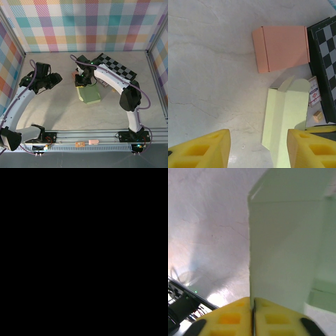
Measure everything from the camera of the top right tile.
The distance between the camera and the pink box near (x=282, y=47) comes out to 333 mm.
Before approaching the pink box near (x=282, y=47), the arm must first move 60 mm right and 7 mm up.
